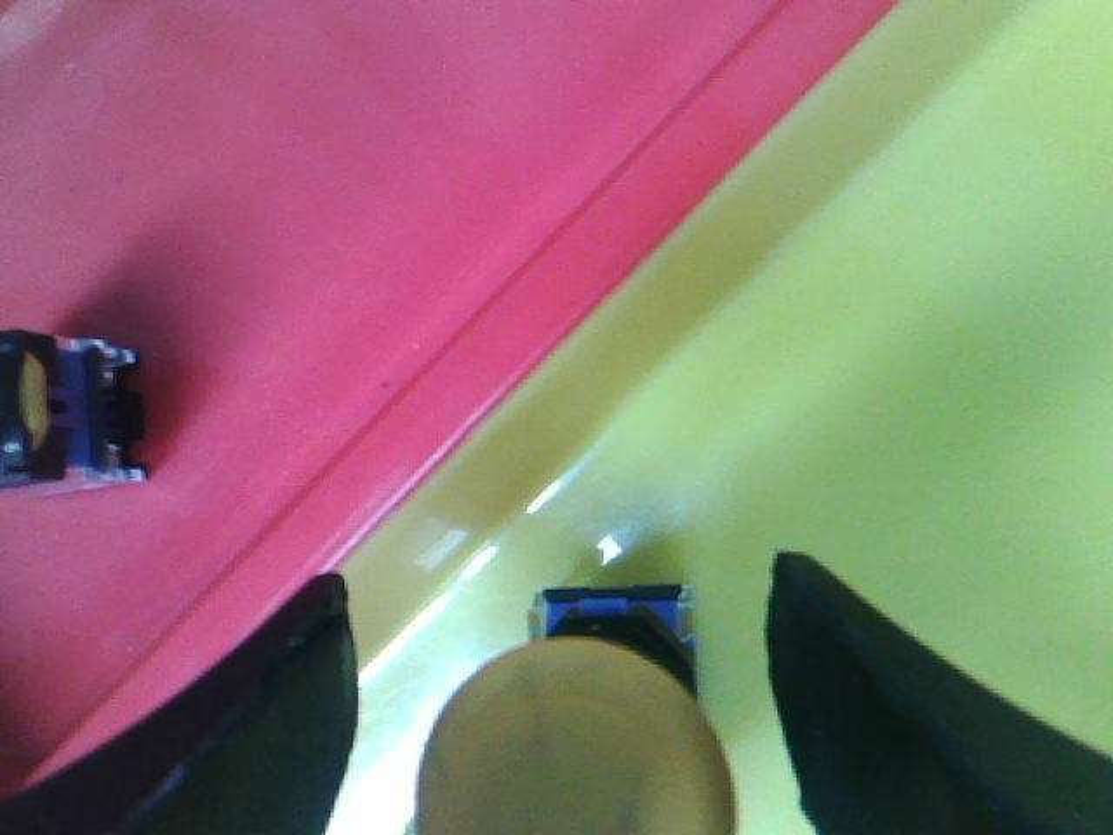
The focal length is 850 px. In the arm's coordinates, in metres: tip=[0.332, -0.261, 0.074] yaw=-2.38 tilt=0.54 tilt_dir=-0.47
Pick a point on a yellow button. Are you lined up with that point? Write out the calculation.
Yellow button: pixel (578, 740)
Spot straight below the gripper: (573, 632)
Gap right in the picture ~ 0.004 m
Gap up in the picture ~ -0.011 m
Picture right, in the arm's axes = (cos(yaw), sin(yaw)) = (cos(-2.38), sin(-2.38)) = (-0.724, -0.690)
Picture up, in the arm's axes = (-sin(yaw), cos(yaw)) = (0.690, -0.724)
Move = gap right * picture right + gap up * picture up = 0.004 * (-0.724, -0.690) + (-0.011) * (0.690, -0.724) = (-0.010, 0.005) m
Target = tip + move = (0.332, -0.261) + (-0.010, 0.005) = (0.322, -0.256) m
Length of the move = sqrt((-0.010)**2 + 0.005**2) = 0.011 m
Lined up (within 0.02 m)? 0.011 < 0.02, so yes
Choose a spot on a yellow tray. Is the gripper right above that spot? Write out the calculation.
Yellow tray: pixel (905, 348)
Spot straight below the gripper: (573, 632)
Gap right in the picture ~ 0.056 m
Gap up in the picture ~ 0.047 m
Picture right, in the arm's axes = (cos(yaw), sin(yaw)) = (cos(-2.38), sin(-2.38)) = (-0.724, -0.690)
Picture up, in the arm's axes = (-sin(yaw), cos(yaw)) = (0.690, -0.724)
Move = gap right * picture right + gap up * picture up = 0.056 * (-0.724, -0.690) + 0.047 * (0.690, -0.724) = (-0.008, -0.073) m
Target = tip + move = (0.332, -0.261) + (-0.008, -0.073) = (0.324, -0.334) m
Length of the move = sqrt((-0.008)**2 + (-0.073)**2) = 0.073 m
Lined up (within 0.02 m)? 0.073 >= 0.02, so no
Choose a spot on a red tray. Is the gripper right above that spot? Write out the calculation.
Red tray: pixel (350, 209)
Spot straight below the gripper: (573, 632)
Gap right in the picture ~ -0.058 m
Gap up in the picture ~ 0.084 m
Picture right, in the arm's axes = (cos(yaw), sin(yaw)) = (cos(-2.38), sin(-2.38)) = (-0.724, -0.690)
Picture up, in the arm's axes = (-sin(yaw), cos(yaw)) = (0.690, -0.724)
Move = gap right * picture right + gap up * picture up = -0.058 * (-0.724, -0.690) + 0.084 * (0.690, -0.724) = (0.100, -0.021) m
Target = tip + move = (0.332, -0.261) + (0.100, -0.021) = (0.432, -0.282) m
Length of the move = sqrt(0.100**2 + (-0.021)**2) = 0.102 m
Lined up (within 0.02 m)? 0.102 >= 0.02, so no
